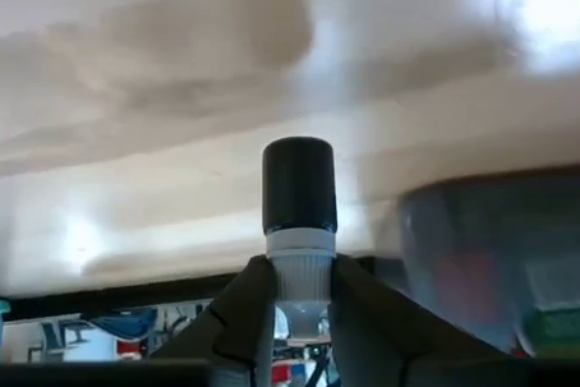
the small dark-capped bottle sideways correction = left: 0.4 cm
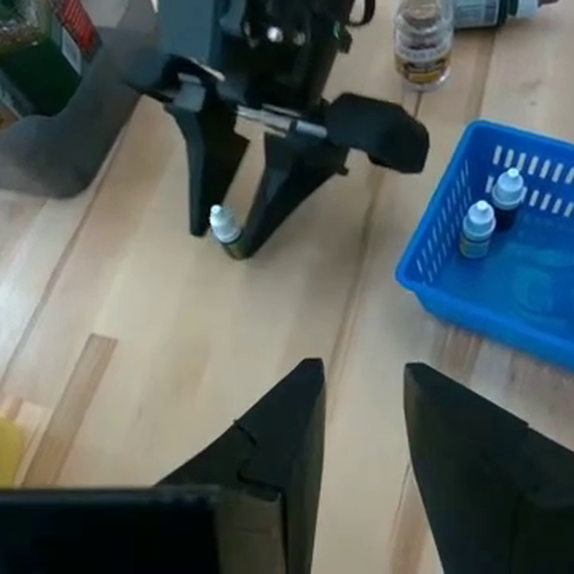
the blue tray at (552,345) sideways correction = right: 9.9 cm
